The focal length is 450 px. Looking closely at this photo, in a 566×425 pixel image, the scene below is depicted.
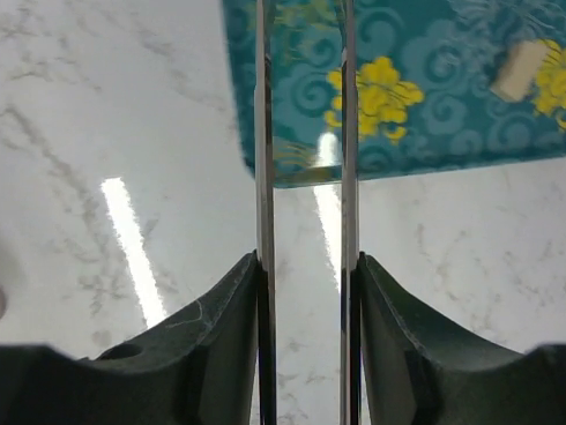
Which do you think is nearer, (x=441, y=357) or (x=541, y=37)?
(x=441, y=357)

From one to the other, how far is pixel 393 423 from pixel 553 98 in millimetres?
288

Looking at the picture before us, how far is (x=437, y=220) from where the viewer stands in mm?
311

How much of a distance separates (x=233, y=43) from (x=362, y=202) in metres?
0.132

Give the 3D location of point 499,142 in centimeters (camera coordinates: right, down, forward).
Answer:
(14.7, -4.7, 29.5)

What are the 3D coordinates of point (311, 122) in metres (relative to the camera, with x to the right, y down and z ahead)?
(0.019, -0.058, 0.289)

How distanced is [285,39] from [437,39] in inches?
3.79

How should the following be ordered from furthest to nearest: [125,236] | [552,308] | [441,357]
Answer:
[552,308] > [125,236] > [441,357]

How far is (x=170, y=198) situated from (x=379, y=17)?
17.6cm

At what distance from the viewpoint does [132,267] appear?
0.313 m

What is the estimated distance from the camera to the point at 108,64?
0.927 ft

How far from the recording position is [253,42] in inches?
10.87

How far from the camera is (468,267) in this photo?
0.319 m

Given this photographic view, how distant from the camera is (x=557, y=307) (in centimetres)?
32.9

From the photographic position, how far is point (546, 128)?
0.963 ft

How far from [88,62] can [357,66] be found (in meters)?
0.166

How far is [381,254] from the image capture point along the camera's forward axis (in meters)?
0.316

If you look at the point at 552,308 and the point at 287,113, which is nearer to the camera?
the point at 287,113

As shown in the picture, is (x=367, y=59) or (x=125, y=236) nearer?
(x=367, y=59)

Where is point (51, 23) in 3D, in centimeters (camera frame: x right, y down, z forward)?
(-13.9, -11.3, 27.6)

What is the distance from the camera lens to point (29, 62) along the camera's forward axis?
28.1 centimetres

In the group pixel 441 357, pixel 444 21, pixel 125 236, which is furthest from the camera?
pixel 125 236

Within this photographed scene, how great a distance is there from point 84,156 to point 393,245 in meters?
0.213
